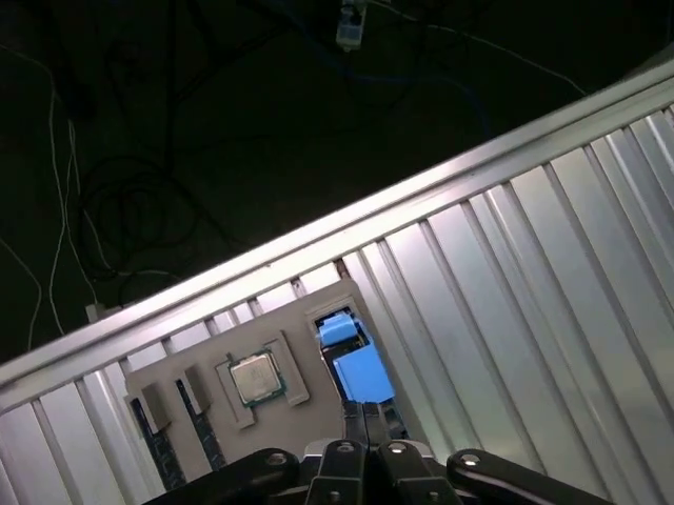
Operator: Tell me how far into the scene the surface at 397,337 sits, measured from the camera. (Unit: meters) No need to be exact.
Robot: Approx. 0.35 meters.
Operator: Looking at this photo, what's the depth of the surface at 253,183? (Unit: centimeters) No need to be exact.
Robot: Approx. 121 centimeters.
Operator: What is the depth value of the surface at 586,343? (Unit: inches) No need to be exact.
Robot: Approx. 14 inches.
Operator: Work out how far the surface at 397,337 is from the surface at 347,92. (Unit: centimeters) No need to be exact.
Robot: Approx. 104 centimeters.
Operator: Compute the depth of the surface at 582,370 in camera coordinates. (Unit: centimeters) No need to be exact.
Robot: Approx. 35 centimeters.
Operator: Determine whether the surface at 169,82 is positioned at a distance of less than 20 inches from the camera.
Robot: No.
